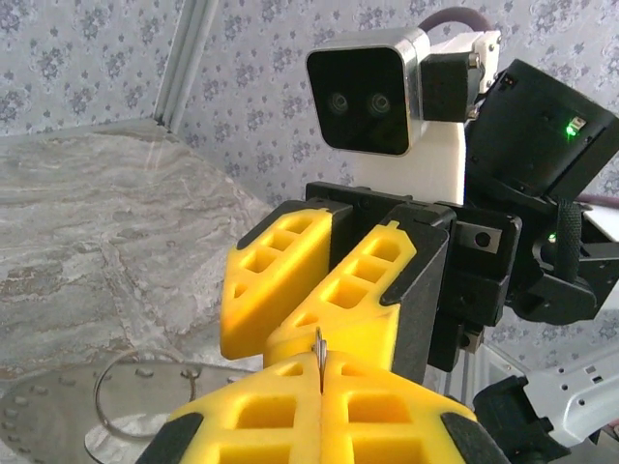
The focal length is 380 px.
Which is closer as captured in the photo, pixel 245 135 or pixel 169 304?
pixel 169 304

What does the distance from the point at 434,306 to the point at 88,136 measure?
679 millimetres

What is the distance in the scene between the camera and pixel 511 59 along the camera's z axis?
0.568 m

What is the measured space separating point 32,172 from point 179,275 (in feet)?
0.820

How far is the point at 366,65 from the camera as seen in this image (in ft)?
0.437

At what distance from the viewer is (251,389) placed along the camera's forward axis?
0.072 meters

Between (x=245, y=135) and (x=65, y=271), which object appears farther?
(x=245, y=135)

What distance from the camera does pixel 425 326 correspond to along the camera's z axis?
127 millimetres

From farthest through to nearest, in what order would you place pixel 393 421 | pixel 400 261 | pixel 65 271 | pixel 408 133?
pixel 65 271 → pixel 408 133 → pixel 400 261 → pixel 393 421

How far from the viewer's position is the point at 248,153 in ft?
2.635

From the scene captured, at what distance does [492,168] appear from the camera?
7.84 inches

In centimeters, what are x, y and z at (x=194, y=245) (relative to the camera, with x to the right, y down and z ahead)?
(-17.5, 1.8, 55.5)

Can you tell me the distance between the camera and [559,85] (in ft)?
0.602

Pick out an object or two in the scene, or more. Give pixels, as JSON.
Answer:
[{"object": "keyring", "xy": [318, 345]}]

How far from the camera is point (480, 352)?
68.9cm

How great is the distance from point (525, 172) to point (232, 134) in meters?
0.692

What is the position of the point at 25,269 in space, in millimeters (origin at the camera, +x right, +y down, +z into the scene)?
(-311, 40, 405)

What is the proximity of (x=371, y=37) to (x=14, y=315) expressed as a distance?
41.5 centimetres
